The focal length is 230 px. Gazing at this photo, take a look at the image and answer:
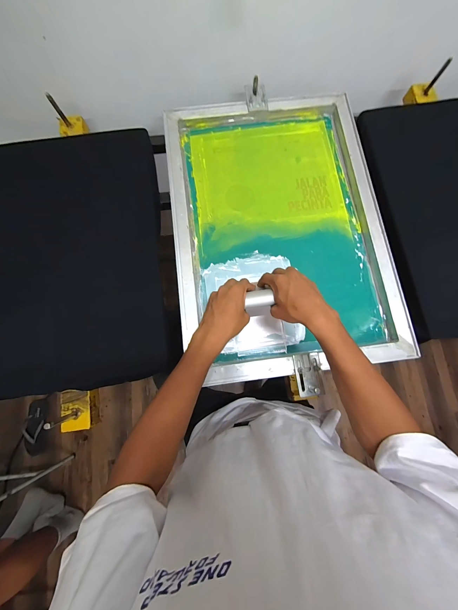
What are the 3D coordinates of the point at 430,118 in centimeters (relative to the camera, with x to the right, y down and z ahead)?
(55.6, -51.3, 63.3)

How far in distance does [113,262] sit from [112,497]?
0.534m

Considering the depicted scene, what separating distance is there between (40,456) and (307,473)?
163.4 cm

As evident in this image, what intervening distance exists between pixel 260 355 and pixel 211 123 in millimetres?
597

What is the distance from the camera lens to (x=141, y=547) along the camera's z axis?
20.9 centimetres

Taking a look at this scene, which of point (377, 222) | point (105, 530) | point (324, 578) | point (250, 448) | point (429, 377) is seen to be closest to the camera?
point (324, 578)

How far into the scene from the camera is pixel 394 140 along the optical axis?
719 mm

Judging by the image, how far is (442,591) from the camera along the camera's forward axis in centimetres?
15.7

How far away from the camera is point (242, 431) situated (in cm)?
40.3

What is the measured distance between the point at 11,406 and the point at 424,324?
5.811ft

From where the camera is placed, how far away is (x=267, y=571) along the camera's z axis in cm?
16.8

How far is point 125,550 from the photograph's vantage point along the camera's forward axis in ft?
0.673

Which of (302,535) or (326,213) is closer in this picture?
(302,535)

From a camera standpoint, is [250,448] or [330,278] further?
[330,278]

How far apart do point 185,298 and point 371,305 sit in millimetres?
403

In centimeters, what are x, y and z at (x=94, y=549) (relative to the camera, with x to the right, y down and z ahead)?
(-12.3, 22.3, 20.9)

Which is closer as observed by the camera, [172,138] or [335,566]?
[335,566]

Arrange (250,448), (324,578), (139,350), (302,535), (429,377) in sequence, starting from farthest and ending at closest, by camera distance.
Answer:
(429,377), (139,350), (250,448), (302,535), (324,578)

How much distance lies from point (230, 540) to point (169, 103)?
0.986 meters

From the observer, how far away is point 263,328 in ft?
1.632

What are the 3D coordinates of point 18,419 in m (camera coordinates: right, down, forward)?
(-1.104, 0.599, 1.204)

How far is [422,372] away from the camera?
1.296 metres

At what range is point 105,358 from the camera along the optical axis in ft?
1.758
